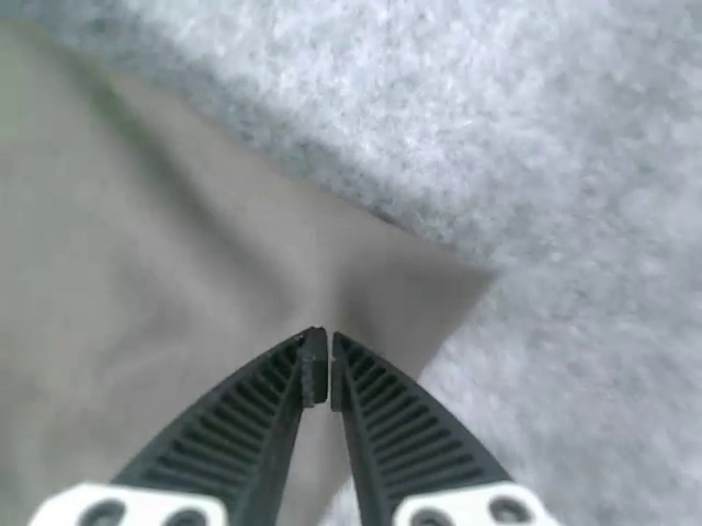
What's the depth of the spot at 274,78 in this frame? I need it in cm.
It's roughly 13.5 cm from the lens.
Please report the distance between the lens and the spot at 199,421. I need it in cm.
I'd estimate 9.4 cm.
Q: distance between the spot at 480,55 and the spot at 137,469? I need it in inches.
It's about 5.0 in.
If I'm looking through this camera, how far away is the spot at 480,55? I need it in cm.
I'd estimate 13.6 cm.
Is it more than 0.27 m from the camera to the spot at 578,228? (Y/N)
N
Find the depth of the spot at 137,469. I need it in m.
That's 0.081 m.
